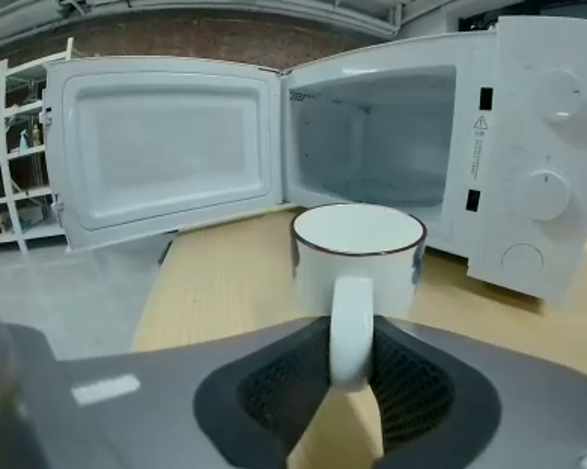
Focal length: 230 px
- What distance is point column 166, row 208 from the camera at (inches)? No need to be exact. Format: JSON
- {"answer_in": 13}
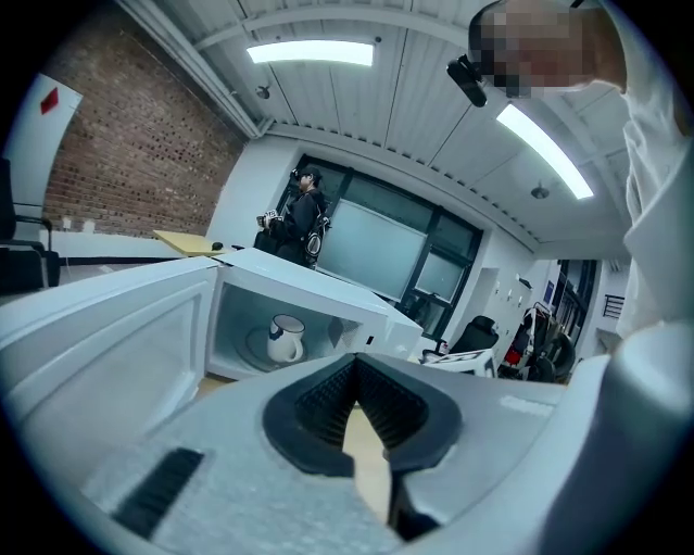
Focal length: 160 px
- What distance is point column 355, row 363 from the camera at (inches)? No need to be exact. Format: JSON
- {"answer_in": 4}
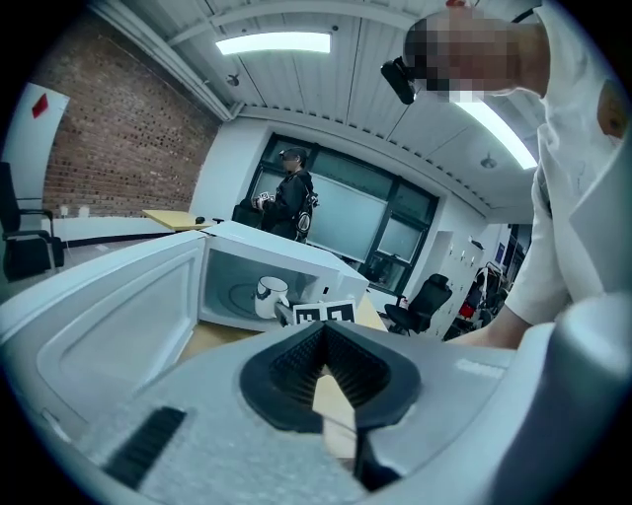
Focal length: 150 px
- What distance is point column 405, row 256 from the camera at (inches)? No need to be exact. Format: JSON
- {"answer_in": 108}
